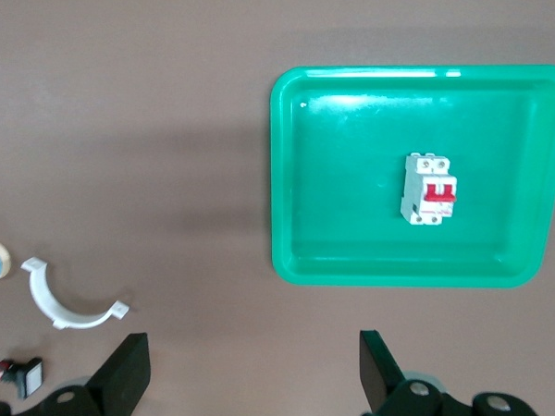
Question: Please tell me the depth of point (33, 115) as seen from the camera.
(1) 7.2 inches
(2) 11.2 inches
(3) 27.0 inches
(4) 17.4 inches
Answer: 4

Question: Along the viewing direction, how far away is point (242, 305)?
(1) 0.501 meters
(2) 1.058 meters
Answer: 1

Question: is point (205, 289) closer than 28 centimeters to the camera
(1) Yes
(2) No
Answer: 2

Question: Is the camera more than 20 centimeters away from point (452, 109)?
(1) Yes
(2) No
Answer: 1

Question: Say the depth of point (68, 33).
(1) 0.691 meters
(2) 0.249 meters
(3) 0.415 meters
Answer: 3

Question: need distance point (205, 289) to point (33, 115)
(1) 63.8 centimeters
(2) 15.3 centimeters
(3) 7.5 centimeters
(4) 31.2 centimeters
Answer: 4

